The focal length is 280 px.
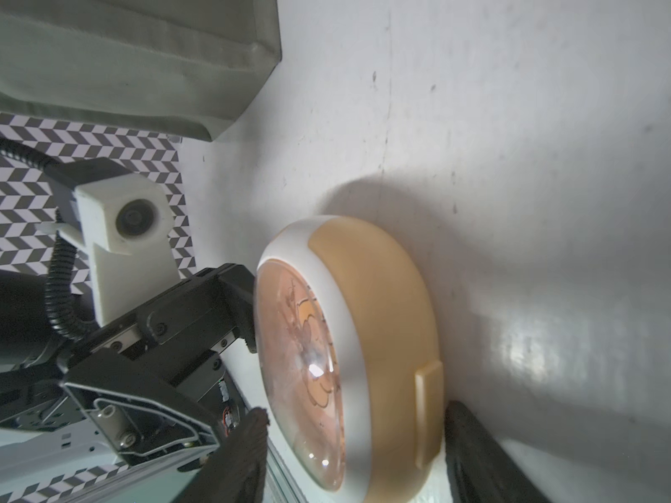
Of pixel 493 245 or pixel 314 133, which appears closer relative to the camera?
pixel 493 245

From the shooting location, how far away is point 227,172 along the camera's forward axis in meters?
0.263

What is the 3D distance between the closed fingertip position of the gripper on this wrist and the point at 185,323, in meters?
0.119

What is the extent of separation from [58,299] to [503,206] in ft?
0.726

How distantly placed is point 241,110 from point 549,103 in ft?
0.646

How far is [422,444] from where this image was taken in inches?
3.05

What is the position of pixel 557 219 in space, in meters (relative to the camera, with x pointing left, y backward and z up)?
(-0.049, -0.063, 0.007)

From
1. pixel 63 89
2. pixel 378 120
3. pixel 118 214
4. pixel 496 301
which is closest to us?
pixel 496 301

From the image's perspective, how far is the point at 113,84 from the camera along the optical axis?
0.539 feet

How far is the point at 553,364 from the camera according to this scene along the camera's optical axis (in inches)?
2.69

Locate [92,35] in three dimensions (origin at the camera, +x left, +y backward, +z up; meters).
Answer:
(0.107, -0.122, 0.088)

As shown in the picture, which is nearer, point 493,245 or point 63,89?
point 493,245

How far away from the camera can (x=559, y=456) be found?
0.070 meters

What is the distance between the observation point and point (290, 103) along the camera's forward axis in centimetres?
15.2

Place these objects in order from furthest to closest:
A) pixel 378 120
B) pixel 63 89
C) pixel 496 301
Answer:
pixel 63 89 → pixel 378 120 → pixel 496 301

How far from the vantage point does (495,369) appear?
0.264 ft

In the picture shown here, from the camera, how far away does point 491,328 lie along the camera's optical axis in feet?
0.261

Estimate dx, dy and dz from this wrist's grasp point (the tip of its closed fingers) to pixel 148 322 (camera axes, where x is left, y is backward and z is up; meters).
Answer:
(0.102, -0.058, 0.016)

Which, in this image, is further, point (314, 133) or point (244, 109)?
point (244, 109)

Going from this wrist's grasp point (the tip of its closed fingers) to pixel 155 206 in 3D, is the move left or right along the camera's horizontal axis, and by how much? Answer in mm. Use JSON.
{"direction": "left", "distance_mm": 92}

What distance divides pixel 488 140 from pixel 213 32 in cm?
14.5

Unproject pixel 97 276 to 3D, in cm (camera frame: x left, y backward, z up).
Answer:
(12.7, -14.7, -1.2)

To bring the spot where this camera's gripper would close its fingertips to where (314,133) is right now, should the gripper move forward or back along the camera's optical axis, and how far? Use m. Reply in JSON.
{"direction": "forward", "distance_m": 0.043}

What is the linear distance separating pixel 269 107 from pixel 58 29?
0.095 meters

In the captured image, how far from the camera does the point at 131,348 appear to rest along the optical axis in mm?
157

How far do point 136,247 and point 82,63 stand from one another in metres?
0.093

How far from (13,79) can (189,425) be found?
19.7cm
